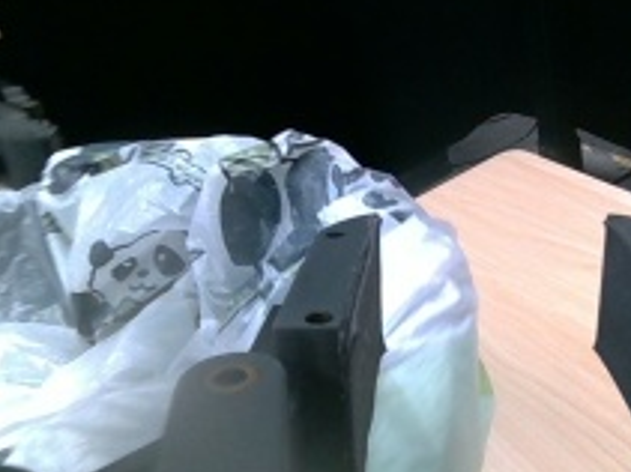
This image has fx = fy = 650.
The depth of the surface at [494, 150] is 1.95 m.
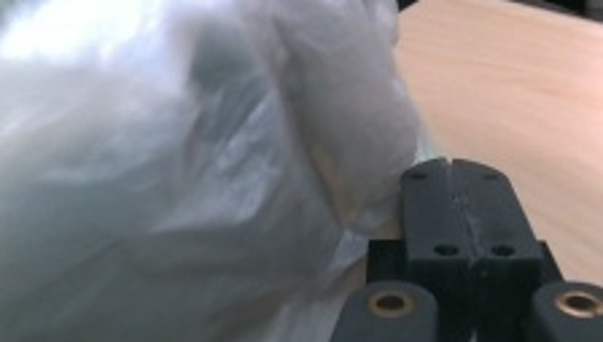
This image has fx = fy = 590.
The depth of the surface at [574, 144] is 0.41 m.
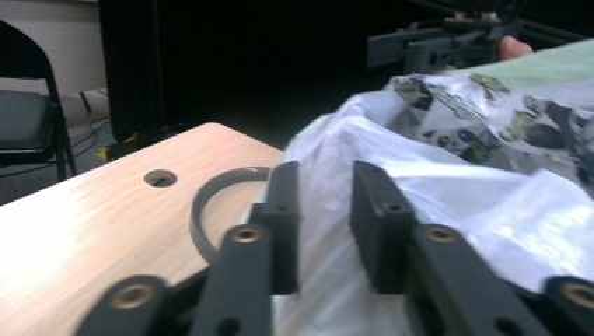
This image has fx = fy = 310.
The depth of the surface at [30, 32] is 1.22 m.
